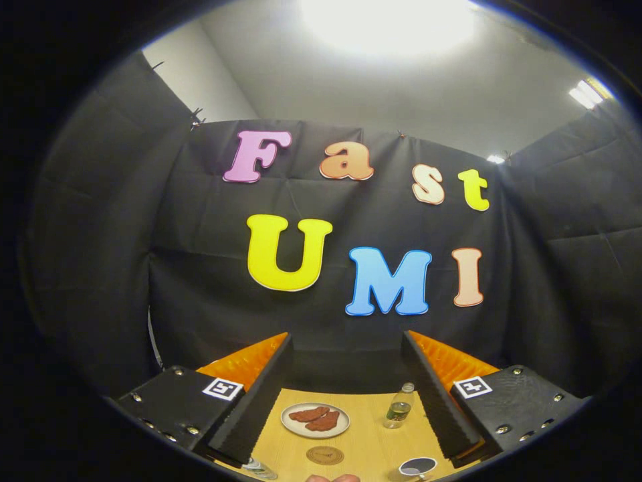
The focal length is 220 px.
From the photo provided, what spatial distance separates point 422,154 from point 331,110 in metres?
1.442

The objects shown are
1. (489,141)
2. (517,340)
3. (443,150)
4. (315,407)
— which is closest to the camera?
(315,407)

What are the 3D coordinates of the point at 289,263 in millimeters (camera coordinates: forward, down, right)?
(759, 89, -112)

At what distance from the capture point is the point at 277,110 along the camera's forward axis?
6.349 feet

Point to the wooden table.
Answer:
[368, 439]

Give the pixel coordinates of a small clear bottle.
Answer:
(399, 406)

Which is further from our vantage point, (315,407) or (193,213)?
(193,213)

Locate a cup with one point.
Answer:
(416, 468)

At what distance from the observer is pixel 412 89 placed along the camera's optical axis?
135.4cm

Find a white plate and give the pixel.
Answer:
[315,420]

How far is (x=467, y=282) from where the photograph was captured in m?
0.761

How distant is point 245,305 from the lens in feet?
2.355

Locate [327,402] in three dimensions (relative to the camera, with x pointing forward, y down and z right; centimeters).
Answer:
(54.4, 61.8, -0.5)

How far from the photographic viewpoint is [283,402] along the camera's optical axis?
536mm

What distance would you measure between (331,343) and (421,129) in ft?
7.588

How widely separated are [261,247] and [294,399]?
63.4cm

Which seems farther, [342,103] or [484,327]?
[342,103]

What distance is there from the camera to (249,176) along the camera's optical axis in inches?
33.10

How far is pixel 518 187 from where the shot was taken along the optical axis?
30.52 inches

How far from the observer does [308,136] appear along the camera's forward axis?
2.986 ft

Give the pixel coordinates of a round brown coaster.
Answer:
(325,454)

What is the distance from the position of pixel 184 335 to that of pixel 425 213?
1158 millimetres
